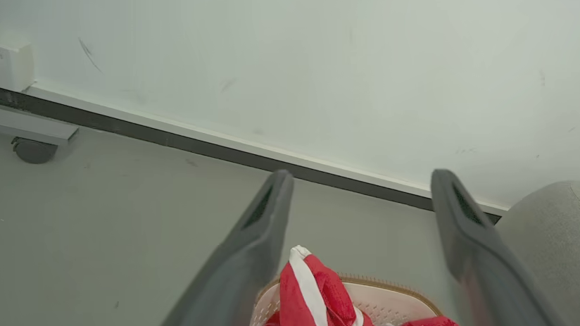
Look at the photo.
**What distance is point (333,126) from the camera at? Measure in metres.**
about 0.784 metres

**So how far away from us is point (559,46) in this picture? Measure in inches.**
about 24.2 inches

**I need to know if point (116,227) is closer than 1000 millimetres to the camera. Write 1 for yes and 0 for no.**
1

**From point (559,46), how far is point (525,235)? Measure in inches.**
about 15.9 inches

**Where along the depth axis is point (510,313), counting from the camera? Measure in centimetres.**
about 5.7 centimetres

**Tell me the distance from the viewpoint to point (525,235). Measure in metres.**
about 0.573 metres

